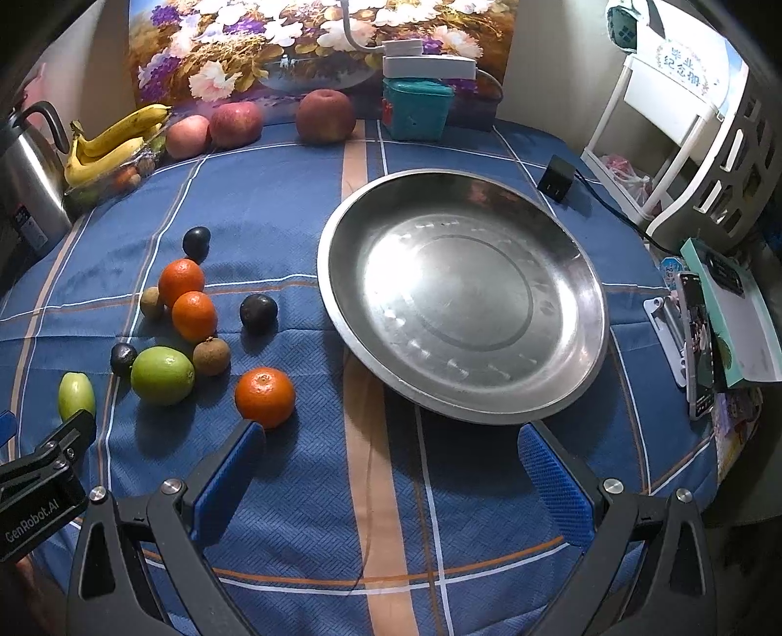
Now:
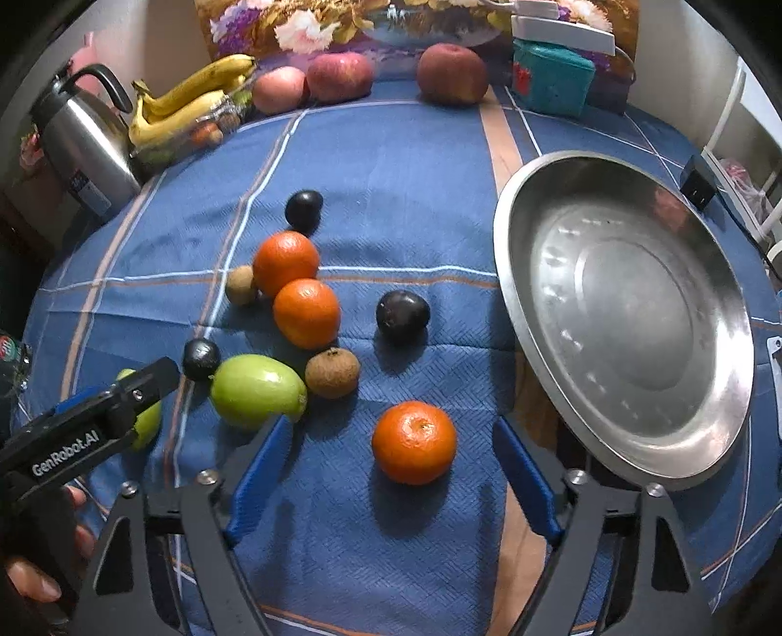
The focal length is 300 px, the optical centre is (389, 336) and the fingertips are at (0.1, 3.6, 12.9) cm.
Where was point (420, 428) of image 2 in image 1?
[262, 381]
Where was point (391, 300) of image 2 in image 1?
[248, 301]
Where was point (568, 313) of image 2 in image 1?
[391, 298]
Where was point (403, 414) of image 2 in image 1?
[253, 375]
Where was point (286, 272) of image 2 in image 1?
[180, 288]
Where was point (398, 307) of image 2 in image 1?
[252, 305]
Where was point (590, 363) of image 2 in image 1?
[412, 333]
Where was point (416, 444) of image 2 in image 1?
[259, 392]
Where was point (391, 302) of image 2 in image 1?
[248, 302]
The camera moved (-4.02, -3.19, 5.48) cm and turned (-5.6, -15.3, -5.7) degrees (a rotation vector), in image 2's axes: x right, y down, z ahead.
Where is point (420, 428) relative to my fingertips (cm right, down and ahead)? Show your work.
In image 1: (262, 381)
Lens distortion: small
With the camera's turn undone = (262, 381) rotated by (5.6, 15.3, 5.7) degrees = (347, 341)
Shift in y = 341 - 428 = -87 px
Pixels from centre = 341 - 336 = 5 px
Depth = (focal length × move down - pixels from centre × move ahead) / shift = (300 × (-3.19) - 5 × 5.48) / (-87) = (-957 - 27.4) / (-87) = -984.4 / (-87) = 11.3 cm
Right of the camera = (x - centre x) × depth / focal length = (420 - 389) × 11.3 / 300 = 1.2 cm
Down from the camera = (y - centre y) × depth / focal length = (428 - 336) × 11.3 / 300 = 3.5 cm
Offset = (right, down, depth) - fingertips = (1.2, 3.5, 11.3) - (0.1, 3.6, 12.9) = (1.1, -0.1, -1.6) cm
If I closed now, would that point be between the fingertips? yes
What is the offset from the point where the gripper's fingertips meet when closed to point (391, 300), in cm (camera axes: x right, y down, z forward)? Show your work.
In image 1: (248, 301)
Lens distortion: too large to triangulate
Depth by eye ≈ 14.3 cm
Right of the camera = (x - centre x) × depth / focal length = (391 - 389) × 14.3 / 300 = 0.1 cm
Down from the camera = (y - centre y) × depth / focal length = (300 - 336) × 14.3 / 300 = -1.7 cm
Offset = (right, down, depth) - fingertips = (0.1, -1.7, 14.3) - (0.1, 3.6, 12.9) = (0.0, -5.3, 1.4) cm
If I closed now, would that point be between the fingertips? no
